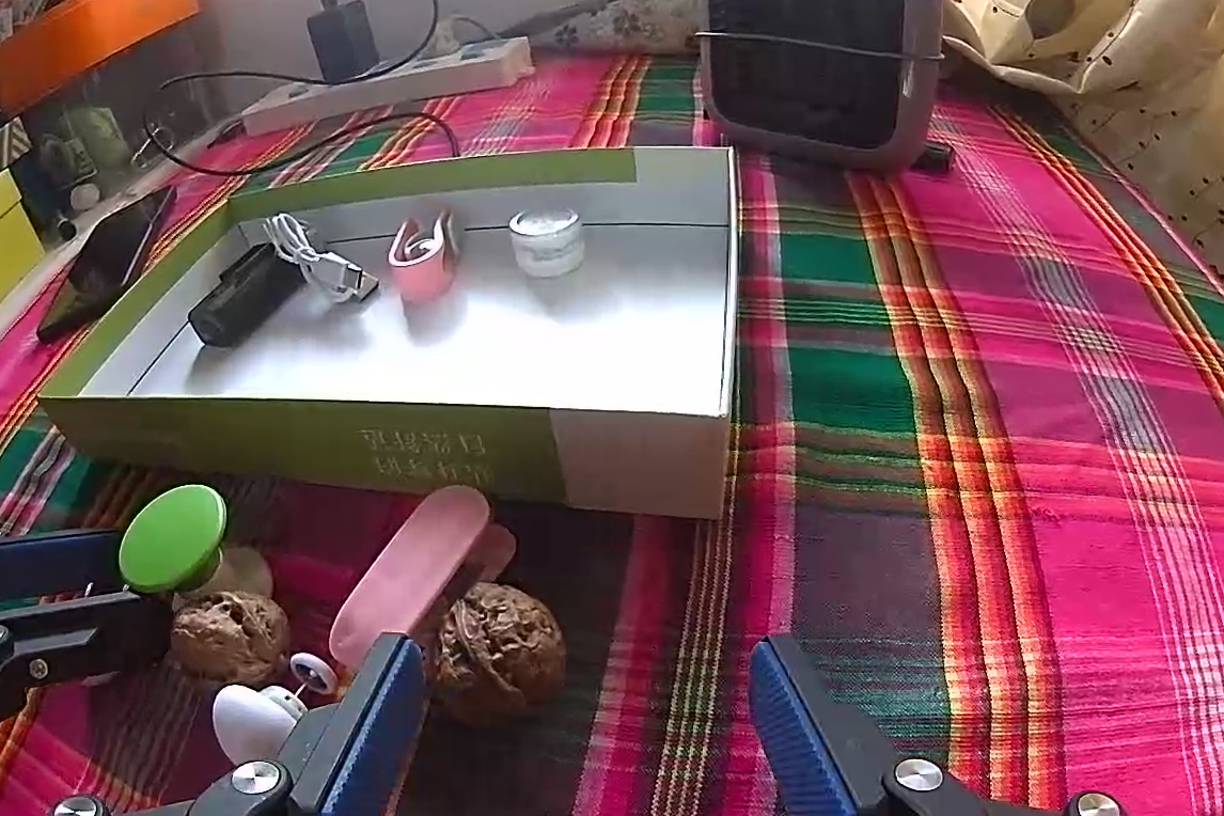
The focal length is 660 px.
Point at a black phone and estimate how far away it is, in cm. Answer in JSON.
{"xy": [112, 257], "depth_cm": 32.6}
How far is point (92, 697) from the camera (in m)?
0.144
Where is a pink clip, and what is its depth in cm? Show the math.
Location: (451, 547)
Edge pixels: (334, 621), (489, 518)
Size in pixels = sqrt((489 - 334)^2 + (621 - 518)^2) = 186 px
Real size: about 4.1 cm
Depth = focal length * real size / size in pixels = 660 * 4.1 / 186 = 14.5 cm
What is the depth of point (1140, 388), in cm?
16.8
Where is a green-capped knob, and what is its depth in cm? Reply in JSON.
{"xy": [171, 542], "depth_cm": 13.8}
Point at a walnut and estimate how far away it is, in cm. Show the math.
Location: (498, 653)
Edge pixels: (495, 722), (506, 587)
Size in pixels = sqrt((506 - 495)^2 + (722 - 587)^2) = 135 px
Real size: about 2.7 cm
Depth = focal length * real size / size in pixels = 660 * 2.7 / 135 = 13.2 cm
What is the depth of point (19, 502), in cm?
20.6
